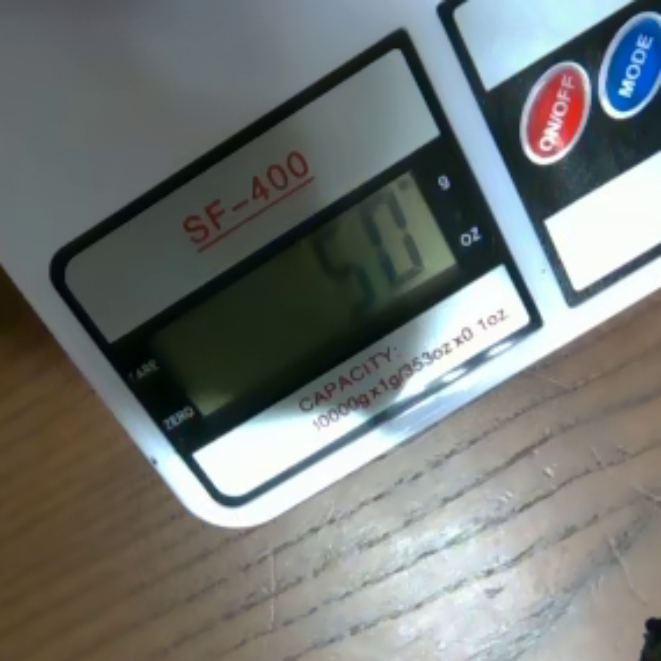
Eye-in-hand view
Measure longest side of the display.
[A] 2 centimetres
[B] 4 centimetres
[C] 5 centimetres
C
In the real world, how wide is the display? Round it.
2 centimetres.
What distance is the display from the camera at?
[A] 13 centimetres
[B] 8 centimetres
A
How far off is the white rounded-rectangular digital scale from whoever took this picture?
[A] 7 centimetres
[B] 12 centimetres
B
